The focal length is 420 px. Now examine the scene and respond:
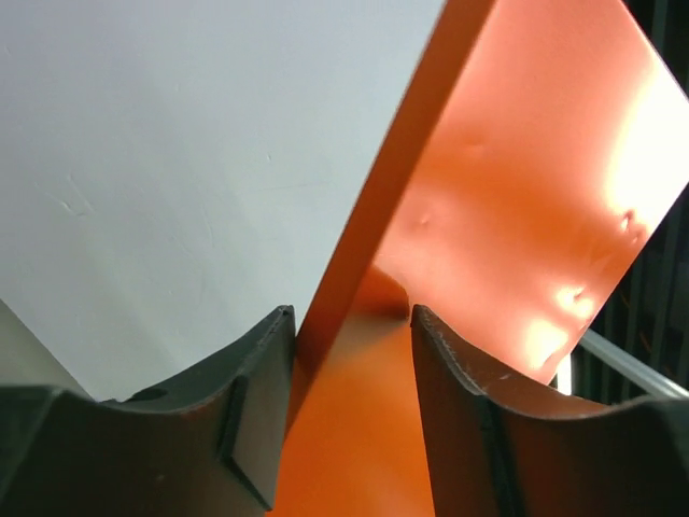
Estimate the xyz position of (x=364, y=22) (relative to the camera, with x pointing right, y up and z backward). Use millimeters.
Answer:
(21, 340, -599)

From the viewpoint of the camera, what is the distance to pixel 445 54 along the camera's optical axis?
0.120 metres

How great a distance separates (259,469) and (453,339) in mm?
56

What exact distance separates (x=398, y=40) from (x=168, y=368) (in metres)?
0.648

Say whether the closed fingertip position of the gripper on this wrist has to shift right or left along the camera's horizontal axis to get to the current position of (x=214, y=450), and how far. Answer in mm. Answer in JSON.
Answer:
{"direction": "left", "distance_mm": 22}

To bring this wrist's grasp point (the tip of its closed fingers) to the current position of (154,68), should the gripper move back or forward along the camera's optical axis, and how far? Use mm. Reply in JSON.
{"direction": "forward", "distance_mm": 380}

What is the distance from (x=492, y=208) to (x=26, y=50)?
58.1cm

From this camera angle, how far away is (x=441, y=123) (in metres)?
0.120

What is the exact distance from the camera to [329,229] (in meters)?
0.714

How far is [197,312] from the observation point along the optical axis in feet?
2.258

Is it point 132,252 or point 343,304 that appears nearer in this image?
point 343,304

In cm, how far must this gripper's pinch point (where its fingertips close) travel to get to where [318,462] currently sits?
5.5

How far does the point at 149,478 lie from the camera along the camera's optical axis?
52mm

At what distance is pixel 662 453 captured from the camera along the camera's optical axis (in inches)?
1.27

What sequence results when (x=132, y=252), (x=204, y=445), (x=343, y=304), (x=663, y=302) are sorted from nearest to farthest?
1. (x=204, y=445)
2. (x=343, y=304)
3. (x=132, y=252)
4. (x=663, y=302)

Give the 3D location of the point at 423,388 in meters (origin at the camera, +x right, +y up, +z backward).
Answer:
(0.021, -0.037, -0.122)

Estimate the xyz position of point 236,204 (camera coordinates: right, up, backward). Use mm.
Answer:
(-173, 83, -638)

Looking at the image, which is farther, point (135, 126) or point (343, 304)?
point (135, 126)

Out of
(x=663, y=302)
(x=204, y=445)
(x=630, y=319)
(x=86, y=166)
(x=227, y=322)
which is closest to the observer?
(x=204, y=445)

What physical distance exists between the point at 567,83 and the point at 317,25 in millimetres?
530

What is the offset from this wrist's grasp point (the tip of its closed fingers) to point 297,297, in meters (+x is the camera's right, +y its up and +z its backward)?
(-0.094, -0.049, -0.597)

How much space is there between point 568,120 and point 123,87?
0.554m

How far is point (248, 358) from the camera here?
3.74 inches

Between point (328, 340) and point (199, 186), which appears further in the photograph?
point (199, 186)

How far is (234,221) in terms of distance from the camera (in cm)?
64.8

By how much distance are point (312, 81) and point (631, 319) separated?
269.5 centimetres

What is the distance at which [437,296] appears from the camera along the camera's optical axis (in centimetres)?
14.9
